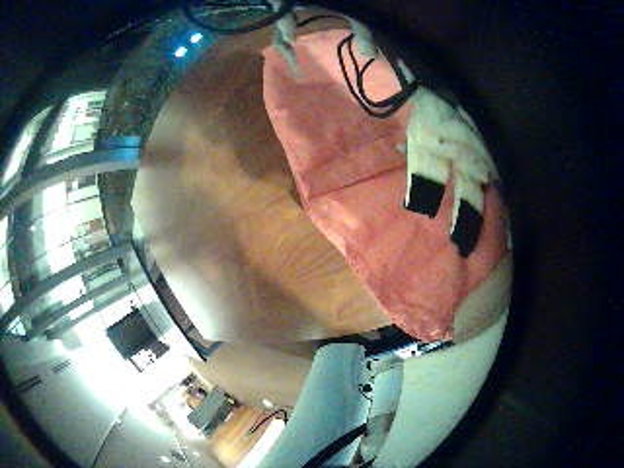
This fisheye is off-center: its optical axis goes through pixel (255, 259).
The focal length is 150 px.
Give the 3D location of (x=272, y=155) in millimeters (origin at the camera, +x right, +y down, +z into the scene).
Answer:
(22, -128, 154)

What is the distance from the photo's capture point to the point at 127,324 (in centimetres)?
312.7

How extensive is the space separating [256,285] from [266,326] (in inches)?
3.70

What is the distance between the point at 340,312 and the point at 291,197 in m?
0.169

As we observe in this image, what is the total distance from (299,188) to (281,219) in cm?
4.8

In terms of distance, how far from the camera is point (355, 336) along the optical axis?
2.935 ft

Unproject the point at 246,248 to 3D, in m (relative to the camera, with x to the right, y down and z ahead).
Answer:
(-0.011, -0.017, 0.228)

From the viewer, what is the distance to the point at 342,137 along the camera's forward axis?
0.092 metres

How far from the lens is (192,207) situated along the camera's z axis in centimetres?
26.2

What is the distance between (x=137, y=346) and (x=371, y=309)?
18.078 feet

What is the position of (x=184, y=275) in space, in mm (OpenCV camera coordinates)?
(-189, 45, 374)

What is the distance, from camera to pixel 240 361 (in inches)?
87.06

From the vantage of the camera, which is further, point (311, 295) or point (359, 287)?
point (311, 295)

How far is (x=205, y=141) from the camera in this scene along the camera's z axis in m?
0.192

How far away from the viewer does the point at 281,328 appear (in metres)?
0.251

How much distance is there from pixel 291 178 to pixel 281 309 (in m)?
0.196

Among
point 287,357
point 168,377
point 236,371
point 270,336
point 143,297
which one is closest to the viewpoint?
point 270,336

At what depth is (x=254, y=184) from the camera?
18.1 cm

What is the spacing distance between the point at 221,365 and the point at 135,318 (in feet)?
9.395

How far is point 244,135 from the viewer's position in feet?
0.523

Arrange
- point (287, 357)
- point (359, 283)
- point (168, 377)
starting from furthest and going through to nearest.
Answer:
point (168, 377), point (287, 357), point (359, 283)

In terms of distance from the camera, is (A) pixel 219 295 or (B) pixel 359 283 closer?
(B) pixel 359 283

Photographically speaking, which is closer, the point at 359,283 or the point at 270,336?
the point at 359,283
